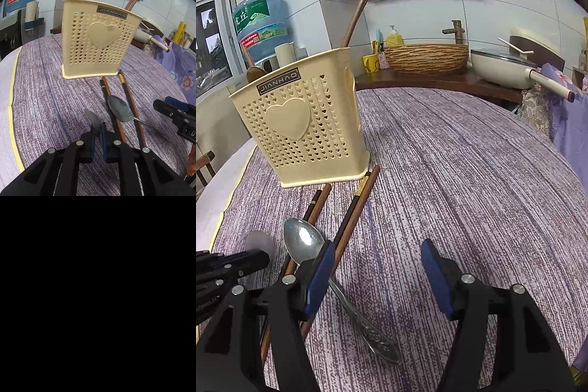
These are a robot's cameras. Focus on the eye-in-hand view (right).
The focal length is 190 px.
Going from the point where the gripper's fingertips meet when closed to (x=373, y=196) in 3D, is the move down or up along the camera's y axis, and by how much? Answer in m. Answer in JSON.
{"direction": "up", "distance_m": 0.036}

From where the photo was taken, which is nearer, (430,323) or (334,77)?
(430,323)

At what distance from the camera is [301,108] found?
5.98 inches

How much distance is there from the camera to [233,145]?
2.257ft

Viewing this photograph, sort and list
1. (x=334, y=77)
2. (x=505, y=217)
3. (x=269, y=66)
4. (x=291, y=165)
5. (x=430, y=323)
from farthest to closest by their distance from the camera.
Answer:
(x=269, y=66), (x=291, y=165), (x=505, y=217), (x=334, y=77), (x=430, y=323)

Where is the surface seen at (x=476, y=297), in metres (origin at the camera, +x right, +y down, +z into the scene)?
(0.035, 0.041, 0.062)

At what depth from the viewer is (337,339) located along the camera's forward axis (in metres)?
0.105

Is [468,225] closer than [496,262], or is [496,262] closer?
[496,262]

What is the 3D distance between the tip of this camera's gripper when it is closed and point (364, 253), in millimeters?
35

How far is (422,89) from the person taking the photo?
18.78 inches

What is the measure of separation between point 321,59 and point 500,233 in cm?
22.5

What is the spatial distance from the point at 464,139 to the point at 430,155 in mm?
76

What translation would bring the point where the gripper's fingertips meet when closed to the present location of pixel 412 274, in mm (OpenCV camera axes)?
(27, 27, 11)

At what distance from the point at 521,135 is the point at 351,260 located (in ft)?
1.117

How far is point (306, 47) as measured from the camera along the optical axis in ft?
2.054

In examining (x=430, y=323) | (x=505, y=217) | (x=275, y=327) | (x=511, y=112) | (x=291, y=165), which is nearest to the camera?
(x=275, y=327)

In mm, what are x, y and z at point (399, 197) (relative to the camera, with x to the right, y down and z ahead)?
(8, 2, 199)

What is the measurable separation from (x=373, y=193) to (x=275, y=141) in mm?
135

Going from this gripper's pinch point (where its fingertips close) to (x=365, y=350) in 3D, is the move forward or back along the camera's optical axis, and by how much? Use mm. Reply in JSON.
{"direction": "back", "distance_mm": 30}

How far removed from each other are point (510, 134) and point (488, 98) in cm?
39.6

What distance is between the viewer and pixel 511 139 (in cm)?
25.7

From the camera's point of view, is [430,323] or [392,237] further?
[392,237]

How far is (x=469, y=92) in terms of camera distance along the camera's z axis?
21.35 inches

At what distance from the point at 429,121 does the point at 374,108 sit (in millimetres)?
145

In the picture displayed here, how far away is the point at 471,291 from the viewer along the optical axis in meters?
0.066

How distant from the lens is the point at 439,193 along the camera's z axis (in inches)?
7.69

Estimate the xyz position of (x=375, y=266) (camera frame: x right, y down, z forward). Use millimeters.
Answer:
(-13, 59, 148)
